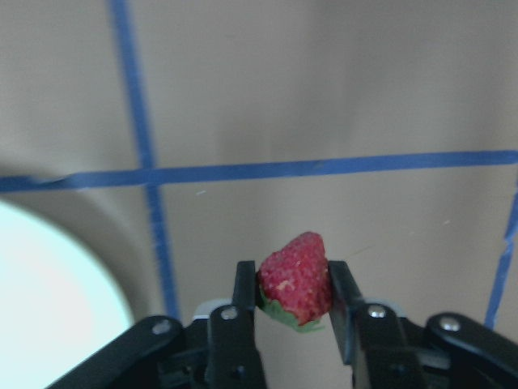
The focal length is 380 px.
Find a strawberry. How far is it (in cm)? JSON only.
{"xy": [294, 279], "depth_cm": 13.4}
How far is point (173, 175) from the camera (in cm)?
21.8
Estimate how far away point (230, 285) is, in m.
0.250
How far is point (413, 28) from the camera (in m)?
0.204
